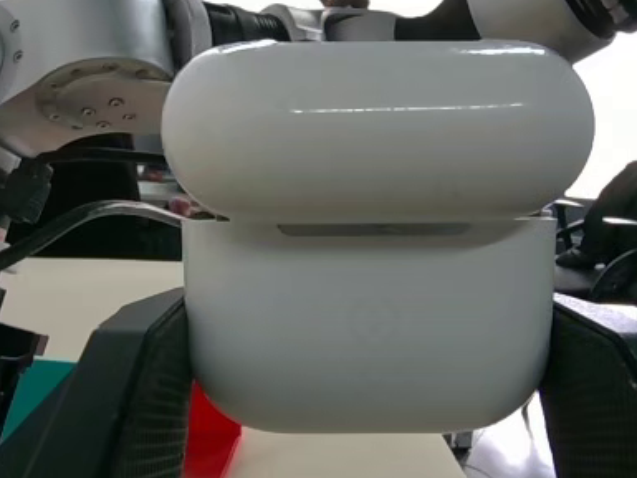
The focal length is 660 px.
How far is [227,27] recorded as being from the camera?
0.31 metres

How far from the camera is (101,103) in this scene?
26.9 centimetres

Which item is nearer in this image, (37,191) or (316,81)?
(316,81)

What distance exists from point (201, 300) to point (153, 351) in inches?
0.51

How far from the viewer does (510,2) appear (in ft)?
0.94

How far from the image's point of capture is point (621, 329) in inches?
3.00

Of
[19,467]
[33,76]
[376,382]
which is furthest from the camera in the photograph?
[33,76]

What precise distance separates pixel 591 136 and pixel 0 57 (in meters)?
0.25

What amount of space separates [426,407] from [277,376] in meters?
0.02

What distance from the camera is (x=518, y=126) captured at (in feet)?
0.24

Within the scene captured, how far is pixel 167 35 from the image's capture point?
27.4cm

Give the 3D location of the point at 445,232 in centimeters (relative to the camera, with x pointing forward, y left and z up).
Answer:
(8.1, -1.6, 0.1)

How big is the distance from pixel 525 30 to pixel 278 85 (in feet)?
0.81

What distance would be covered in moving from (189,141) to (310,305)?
0.03 m

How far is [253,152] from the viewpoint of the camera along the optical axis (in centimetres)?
7.4

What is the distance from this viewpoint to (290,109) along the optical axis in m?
0.07

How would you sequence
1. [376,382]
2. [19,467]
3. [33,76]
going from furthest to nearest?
[33,76], [376,382], [19,467]

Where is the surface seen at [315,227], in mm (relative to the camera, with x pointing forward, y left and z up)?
(83, 0, 1)

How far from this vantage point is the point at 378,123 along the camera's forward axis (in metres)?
0.07

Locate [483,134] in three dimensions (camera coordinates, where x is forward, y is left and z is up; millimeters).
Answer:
(72, -18, 11)

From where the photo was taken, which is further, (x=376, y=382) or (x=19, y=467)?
(x=376, y=382)

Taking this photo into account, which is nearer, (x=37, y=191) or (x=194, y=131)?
(x=194, y=131)

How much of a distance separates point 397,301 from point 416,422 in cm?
1.8
